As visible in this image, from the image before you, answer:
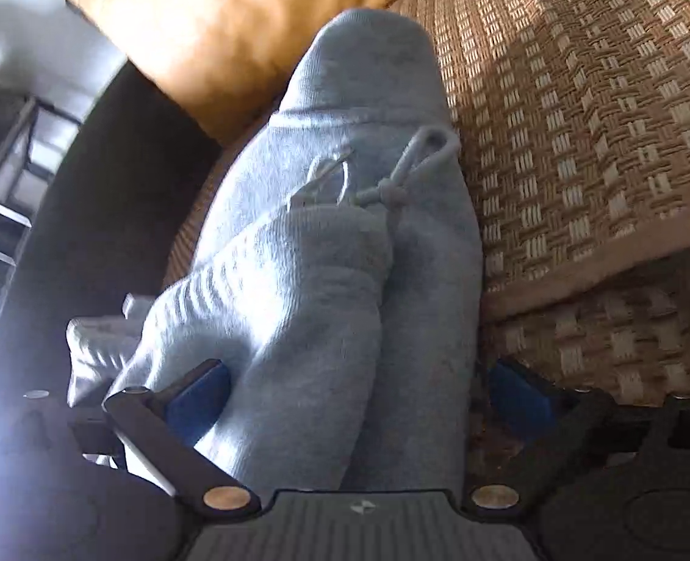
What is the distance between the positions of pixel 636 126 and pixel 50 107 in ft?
3.919

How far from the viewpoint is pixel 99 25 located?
1.721 feet

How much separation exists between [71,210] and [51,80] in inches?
20.85

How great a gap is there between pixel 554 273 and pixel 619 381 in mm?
45

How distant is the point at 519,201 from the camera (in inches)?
6.68

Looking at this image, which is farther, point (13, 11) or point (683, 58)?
point (13, 11)

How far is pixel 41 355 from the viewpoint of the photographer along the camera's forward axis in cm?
54.0

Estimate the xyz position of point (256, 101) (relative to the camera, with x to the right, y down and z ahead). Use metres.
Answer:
(-0.121, -0.240, 0.573)

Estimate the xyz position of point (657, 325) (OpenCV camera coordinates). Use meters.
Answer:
(0.091, 0.014, 0.110)

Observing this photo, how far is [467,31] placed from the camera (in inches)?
10.21

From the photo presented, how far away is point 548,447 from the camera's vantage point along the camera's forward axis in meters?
0.070

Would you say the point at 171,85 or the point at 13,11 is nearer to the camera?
the point at 171,85

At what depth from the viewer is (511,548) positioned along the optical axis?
49 mm

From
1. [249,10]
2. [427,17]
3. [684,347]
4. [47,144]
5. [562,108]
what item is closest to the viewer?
[684,347]

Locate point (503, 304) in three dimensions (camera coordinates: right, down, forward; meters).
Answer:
(0.057, 0.009, 0.157)

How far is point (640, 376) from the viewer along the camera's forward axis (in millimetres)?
110

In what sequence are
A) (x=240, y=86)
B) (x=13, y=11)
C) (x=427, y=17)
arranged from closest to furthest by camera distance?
1. (x=427, y=17)
2. (x=240, y=86)
3. (x=13, y=11)

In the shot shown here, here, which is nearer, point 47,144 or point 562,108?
point 562,108

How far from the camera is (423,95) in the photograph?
16.9 cm

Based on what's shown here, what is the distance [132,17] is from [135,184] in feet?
0.938

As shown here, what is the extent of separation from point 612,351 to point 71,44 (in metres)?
1.103

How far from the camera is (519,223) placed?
16.6 cm

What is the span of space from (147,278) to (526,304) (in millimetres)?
623
